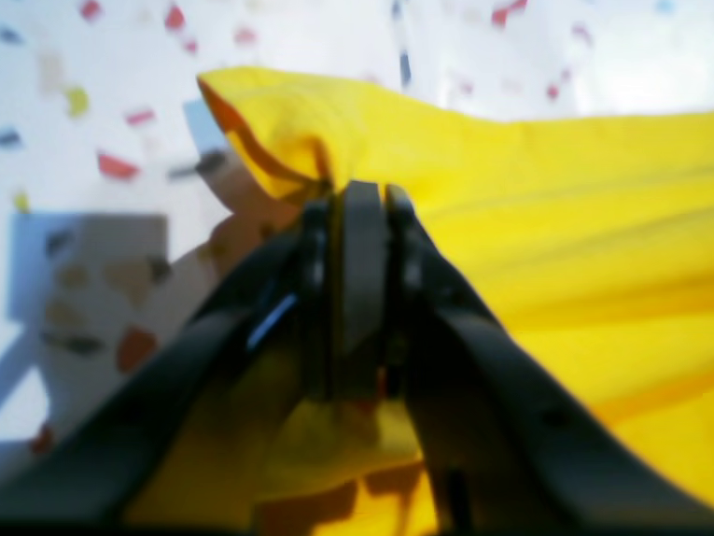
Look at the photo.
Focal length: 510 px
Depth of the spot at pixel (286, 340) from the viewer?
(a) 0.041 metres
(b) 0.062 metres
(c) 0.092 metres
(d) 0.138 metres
c
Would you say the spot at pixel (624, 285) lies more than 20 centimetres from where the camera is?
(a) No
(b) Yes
a
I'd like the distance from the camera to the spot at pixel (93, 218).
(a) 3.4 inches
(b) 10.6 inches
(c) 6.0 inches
c
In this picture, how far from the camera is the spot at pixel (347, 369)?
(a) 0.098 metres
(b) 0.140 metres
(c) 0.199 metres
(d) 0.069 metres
a
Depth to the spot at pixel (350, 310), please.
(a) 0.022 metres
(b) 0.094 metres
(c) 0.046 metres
b
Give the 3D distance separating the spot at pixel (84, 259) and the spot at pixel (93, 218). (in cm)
1.3 centimetres.
